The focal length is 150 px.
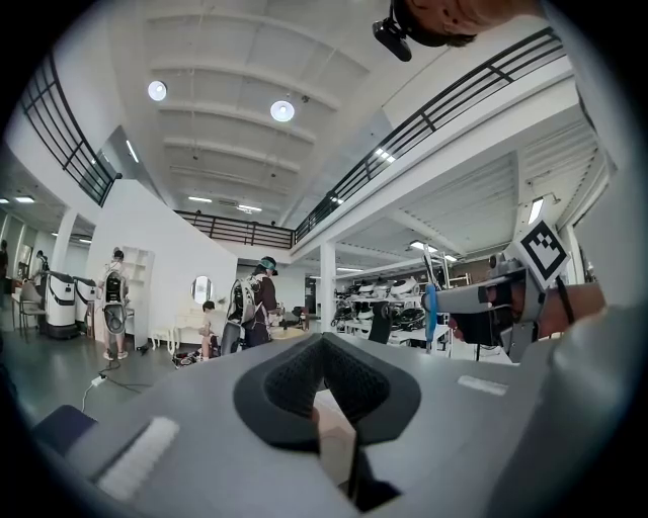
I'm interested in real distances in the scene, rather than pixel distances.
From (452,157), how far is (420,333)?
6.511ft

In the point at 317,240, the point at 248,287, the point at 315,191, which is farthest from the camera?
the point at 315,191

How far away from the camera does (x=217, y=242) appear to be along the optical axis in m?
4.447

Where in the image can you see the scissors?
(430, 303)

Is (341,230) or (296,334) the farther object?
(341,230)

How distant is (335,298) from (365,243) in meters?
2.066

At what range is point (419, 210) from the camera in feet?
8.458

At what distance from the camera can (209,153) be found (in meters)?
4.454

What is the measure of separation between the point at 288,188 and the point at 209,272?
222.30 inches

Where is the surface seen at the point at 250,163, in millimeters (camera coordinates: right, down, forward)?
(-3031, -3917, 5345)

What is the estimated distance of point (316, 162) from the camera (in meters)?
4.949

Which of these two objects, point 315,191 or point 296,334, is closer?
point 296,334

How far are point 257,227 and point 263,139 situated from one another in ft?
10.877

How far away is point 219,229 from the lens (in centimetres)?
457.7

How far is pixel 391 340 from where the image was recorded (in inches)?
98.50

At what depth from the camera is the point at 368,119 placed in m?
3.157

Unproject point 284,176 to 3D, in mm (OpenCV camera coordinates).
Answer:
(-1812, -3689, 6285)

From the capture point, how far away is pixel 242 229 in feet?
16.442
